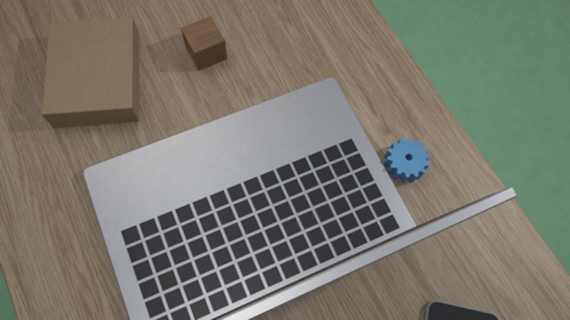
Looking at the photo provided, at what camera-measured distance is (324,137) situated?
0.54 meters

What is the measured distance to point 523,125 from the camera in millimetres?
1530

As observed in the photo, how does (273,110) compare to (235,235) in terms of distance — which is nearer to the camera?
(235,235)

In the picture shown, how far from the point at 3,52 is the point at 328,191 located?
41.7cm

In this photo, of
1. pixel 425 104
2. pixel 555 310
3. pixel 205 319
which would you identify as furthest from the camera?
pixel 425 104

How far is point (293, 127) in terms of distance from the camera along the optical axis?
0.54 m

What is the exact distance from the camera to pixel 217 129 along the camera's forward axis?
539mm

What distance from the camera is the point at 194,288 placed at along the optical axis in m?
0.47

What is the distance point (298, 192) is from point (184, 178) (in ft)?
0.40

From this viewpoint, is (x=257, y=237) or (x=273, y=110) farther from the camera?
(x=273, y=110)

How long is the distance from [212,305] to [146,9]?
1.219ft

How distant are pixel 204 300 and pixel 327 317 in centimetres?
12.2

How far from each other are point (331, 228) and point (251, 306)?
21.8cm

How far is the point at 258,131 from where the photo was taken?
541mm

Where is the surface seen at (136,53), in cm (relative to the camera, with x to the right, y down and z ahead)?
(-17.3, -12.4, 56.8)

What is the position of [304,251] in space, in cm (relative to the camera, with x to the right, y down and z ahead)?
(2.0, 9.2, 49.3)

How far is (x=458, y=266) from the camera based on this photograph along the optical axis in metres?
0.51

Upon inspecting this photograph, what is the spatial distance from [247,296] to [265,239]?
58 mm

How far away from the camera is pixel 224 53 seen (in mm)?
574

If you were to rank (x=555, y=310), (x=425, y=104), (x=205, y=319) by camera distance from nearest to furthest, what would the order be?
(x=205, y=319) → (x=555, y=310) → (x=425, y=104)

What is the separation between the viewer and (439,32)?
164.9 cm

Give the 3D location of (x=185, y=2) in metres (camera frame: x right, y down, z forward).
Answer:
(-0.126, -0.200, 0.616)
